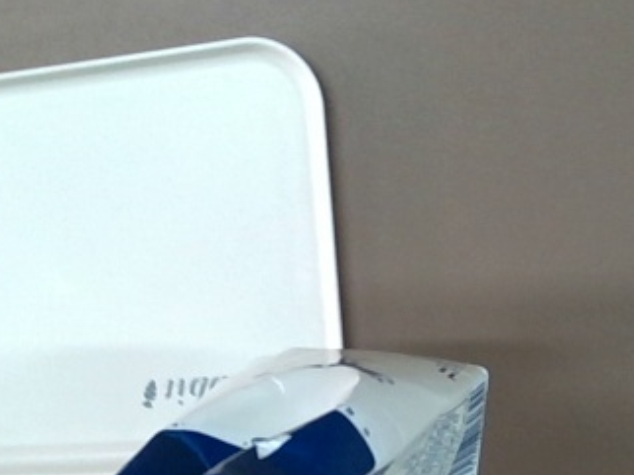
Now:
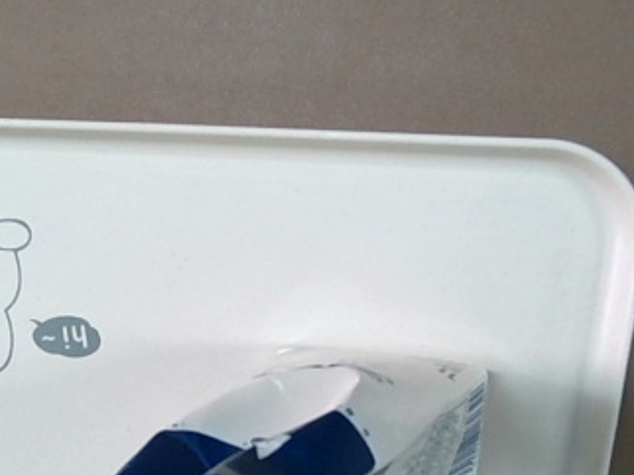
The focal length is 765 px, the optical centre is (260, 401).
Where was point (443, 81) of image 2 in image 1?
[175, 10]
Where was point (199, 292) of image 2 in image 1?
[48, 190]
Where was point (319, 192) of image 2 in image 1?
[110, 103]
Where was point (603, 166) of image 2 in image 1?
[285, 51]
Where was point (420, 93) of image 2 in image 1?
[161, 21]
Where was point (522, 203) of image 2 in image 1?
[244, 86]
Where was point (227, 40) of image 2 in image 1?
[26, 7]
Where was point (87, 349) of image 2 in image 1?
out of view
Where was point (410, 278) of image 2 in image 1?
[183, 153]
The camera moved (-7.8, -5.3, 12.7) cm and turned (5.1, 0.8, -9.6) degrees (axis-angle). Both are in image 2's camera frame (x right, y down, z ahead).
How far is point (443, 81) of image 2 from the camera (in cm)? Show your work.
In image 1: (175, 10)
Lens distortion: small
Corrected for the turn = (175, 10) rotated by (-5.1, -0.8, 9.6) degrees = (226, 83)
Disparity in x = 226 - 443 = -217 px
Pixels from centre = 226 - 260 = -34 px
Depth = (focal length * move right - pixels from centre * move ahead) / disparity = (765 * (-7.8) - (-34) * 12.7) / (-217) = (-5967 - (-431.8)) / (-217) = -5535.2 / (-217) = 25.5 cm
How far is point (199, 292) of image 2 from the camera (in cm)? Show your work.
In image 1: (48, 190)
Lens distortion: small
Corrected for the turn = (48, 190) rotated by (-5.1, -0.8, 9.6) degrees = (73, 228)
Disparity in x = 73 - 199 = -126 px
Pixels from centre = 73 - 260 = -187 px
Depth = (focal length * move right - pixels from centre * move ahead) / disparity = (765 * (-7.8) - (-187) * 12.7) / (-126) = (-5967 - (-2374.9)) / (-126) = -3592.1 / (-126) = 28.5 cm
